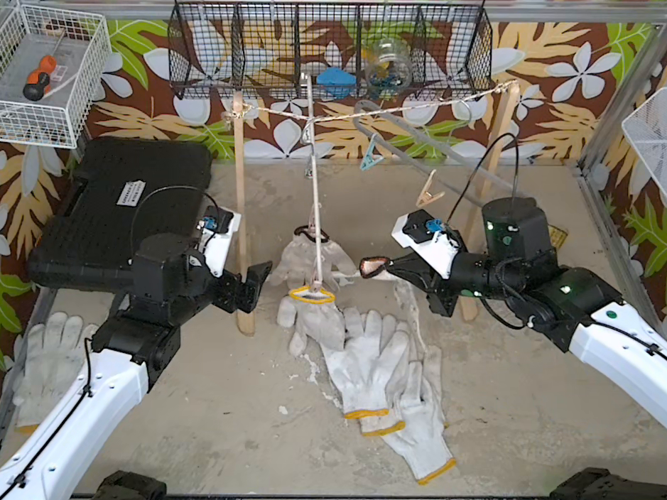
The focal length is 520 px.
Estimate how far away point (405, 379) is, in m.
0.881
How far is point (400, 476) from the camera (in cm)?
81.1
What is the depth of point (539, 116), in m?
1.165
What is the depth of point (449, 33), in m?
0.986
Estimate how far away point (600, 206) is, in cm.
121.5
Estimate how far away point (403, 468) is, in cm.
81.5
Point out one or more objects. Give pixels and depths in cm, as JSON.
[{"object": "orange black screwdriver", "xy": [39, 82], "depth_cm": 81.1}, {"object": "black wire basket", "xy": [276, 40], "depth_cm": 100.7}, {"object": "black plastic tool case", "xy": [104, 224], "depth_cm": 103.4}, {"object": "clear glass jar", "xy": [391, 72], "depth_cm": 99.5}, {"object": "blue object in basket", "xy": [334, 81], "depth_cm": 95.9}, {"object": "white wire basket", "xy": [33, 72], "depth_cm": 81.7}]
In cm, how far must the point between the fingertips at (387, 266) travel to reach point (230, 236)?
22.8
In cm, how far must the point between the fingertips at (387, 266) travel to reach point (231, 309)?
23.0
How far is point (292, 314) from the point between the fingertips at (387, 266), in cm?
23.5
